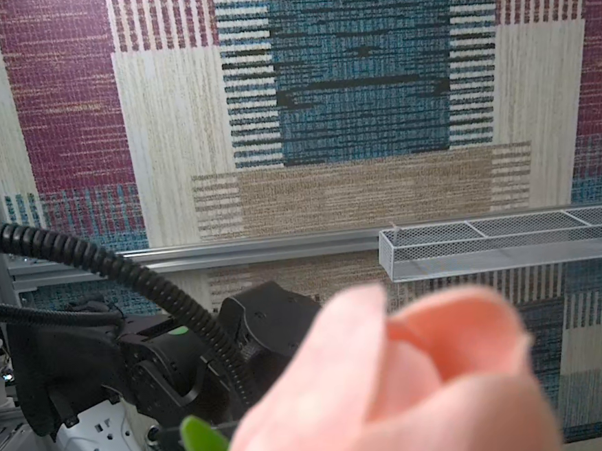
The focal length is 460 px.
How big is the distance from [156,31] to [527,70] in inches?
21.05

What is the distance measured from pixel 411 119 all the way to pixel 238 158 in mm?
264

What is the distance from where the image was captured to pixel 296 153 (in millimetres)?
707

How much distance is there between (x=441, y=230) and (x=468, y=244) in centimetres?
4.6

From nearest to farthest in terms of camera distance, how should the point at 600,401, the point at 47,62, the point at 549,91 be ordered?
1. the point at 47,62
2. the point at 549,91
3. the point at 600,401

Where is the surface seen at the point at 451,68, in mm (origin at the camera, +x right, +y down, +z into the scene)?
(225, -210, 705)

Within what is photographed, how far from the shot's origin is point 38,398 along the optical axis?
0.46 metres

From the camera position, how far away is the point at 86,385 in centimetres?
45.8

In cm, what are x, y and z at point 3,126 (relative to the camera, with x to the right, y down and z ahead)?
(-39.2, -11.6, 67.2)

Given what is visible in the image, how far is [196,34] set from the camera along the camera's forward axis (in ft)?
2.21

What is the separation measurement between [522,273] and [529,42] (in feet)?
1.10

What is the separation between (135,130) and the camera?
26.97 inches

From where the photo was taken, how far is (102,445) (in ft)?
1.49

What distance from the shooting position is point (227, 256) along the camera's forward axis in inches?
27.75

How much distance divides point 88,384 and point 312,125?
0.44m

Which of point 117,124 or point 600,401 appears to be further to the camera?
point 600,401

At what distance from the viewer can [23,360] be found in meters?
0.45

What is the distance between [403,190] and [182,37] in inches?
14.55

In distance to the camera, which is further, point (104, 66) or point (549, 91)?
point (549, 91)

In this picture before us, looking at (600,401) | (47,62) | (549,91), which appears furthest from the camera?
(600,401)

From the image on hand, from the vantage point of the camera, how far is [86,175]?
69.0 cm

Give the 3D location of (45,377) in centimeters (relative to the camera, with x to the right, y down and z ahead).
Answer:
(-24.7, 14.1, 45.6)

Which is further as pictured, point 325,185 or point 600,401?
point 600,401
